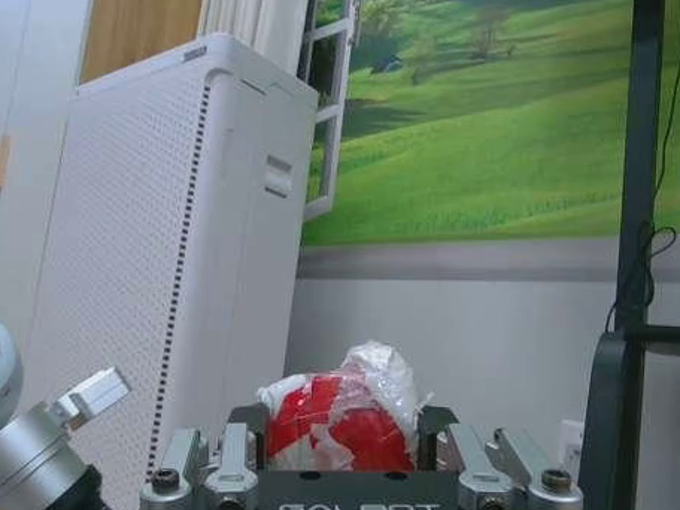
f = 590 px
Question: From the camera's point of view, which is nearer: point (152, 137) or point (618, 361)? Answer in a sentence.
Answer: Of the two, point (152, 137) and point (618, 361), the one nearest the camera is point (618, 361).

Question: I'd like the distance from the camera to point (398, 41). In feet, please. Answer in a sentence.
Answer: Point (398, 41) lies at roughly 4.8 ft from the camera.

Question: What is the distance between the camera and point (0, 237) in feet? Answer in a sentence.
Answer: The depth at point (0, 237) is 5.1 ft.

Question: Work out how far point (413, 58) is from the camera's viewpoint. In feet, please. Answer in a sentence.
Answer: The distance between the lens and point (413, 58) is 4.7 ft.

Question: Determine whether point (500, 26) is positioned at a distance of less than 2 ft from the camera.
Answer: No.

